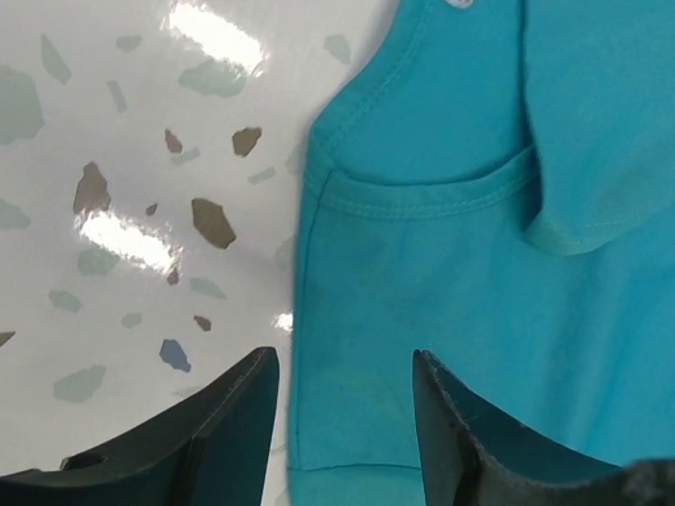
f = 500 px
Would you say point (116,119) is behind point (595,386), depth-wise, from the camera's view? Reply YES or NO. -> NO
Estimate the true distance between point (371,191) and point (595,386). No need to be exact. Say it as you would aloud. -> Six inches
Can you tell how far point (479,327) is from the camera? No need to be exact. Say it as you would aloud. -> Nine inches
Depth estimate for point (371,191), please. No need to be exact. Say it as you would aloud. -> Eight inches
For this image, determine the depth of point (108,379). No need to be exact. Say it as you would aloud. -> Eight inches
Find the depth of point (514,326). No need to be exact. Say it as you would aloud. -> Nine inches
